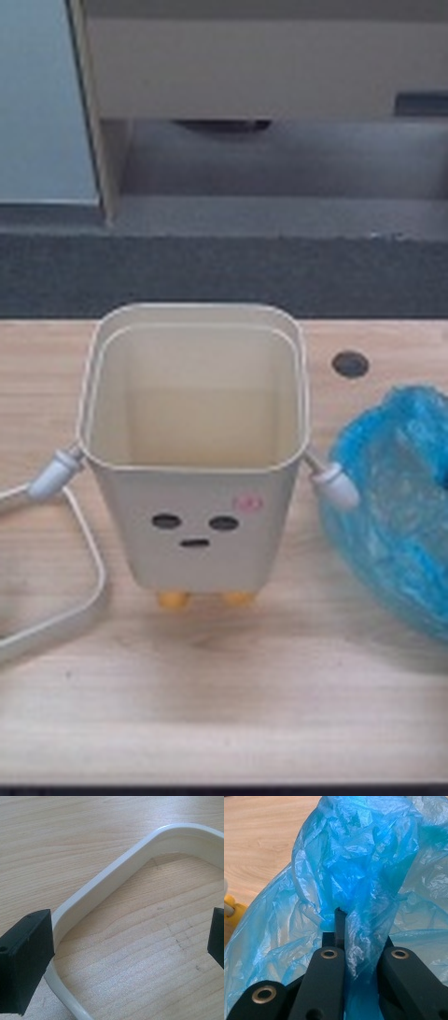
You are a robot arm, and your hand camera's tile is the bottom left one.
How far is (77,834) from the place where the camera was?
21.9 centimetres

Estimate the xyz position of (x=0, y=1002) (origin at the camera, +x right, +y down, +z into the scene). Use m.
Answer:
(-0.037, 0.031, 0.066)

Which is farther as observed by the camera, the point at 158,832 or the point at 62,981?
the point at 158,832

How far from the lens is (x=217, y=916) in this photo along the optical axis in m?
0.091

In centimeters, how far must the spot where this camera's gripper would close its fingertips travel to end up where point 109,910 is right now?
5.4

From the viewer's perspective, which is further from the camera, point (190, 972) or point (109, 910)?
point (109, 910)

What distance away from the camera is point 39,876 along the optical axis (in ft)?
0.615

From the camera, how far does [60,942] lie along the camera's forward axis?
152 mm

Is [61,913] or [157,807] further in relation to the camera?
[157,807]

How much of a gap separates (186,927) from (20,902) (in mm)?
138

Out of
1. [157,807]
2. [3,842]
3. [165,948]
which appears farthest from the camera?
[157,807]

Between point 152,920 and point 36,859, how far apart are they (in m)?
0.127

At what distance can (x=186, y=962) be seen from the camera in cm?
14.3

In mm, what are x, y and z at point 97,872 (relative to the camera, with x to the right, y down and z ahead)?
(-14, -34, 190)

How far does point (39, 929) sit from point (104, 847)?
5.77 inches

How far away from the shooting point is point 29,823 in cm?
23.1

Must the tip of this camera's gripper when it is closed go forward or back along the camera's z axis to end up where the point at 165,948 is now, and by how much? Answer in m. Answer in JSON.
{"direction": "forward", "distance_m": 0.035}

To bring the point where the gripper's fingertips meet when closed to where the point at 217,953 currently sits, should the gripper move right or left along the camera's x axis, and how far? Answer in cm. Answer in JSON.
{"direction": "right", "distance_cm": 4.0}

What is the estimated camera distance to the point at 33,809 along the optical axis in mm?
246

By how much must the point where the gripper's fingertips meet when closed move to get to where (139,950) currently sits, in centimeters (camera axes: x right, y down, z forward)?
(1.2, 2.3, 3.4)

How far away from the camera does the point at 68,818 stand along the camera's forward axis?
23.6 cm

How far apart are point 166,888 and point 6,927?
137 millimetres

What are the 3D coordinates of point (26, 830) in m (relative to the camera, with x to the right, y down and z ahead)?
(-0.096, -0.087, 0.225)

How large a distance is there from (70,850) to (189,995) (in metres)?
0.165

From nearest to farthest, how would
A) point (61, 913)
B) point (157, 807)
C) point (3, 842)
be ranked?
point (61, 913), point (3, 842), point (157, 807)

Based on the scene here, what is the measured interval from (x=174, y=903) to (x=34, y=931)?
124 millimetres

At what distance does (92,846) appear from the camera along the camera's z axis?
0.686 feet
